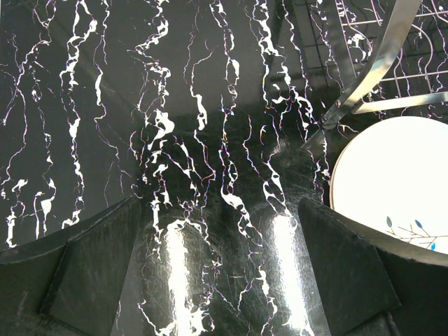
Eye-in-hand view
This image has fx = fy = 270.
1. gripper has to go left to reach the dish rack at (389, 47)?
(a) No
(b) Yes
(a)
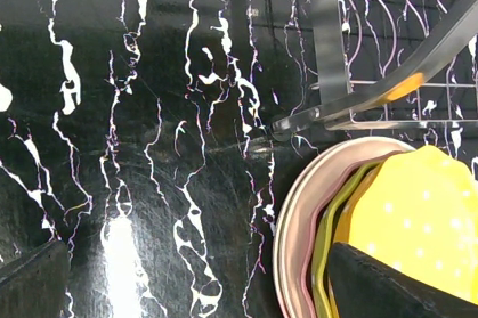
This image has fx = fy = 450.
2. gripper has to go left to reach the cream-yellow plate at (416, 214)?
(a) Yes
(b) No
(b)
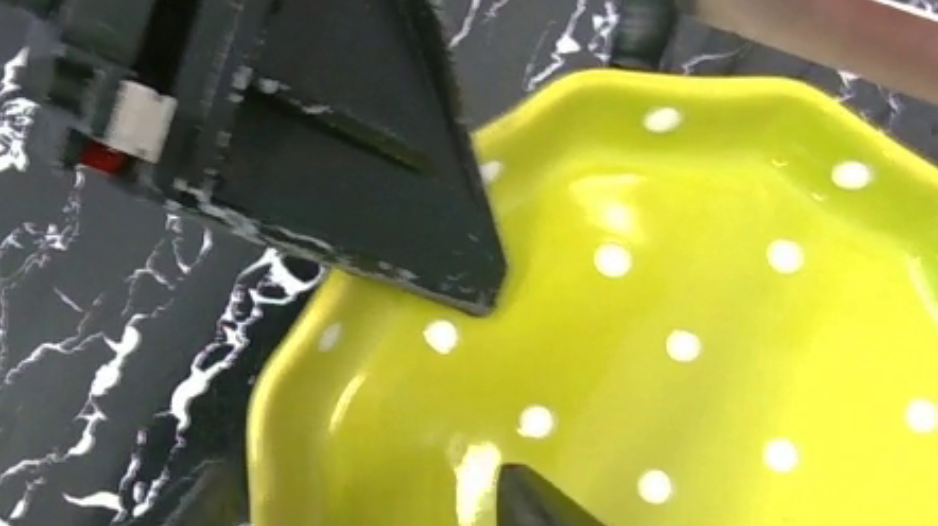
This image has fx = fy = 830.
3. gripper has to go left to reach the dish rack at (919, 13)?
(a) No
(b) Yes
(a)
